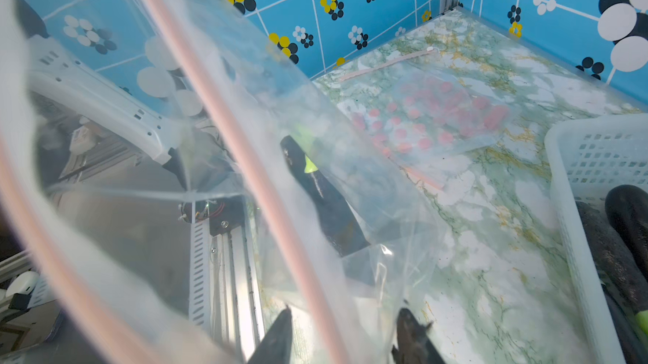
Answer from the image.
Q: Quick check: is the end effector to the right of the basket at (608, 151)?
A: no
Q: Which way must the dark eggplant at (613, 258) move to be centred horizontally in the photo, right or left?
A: left
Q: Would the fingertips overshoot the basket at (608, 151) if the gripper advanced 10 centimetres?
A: no
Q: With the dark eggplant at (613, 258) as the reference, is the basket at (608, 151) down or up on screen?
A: up
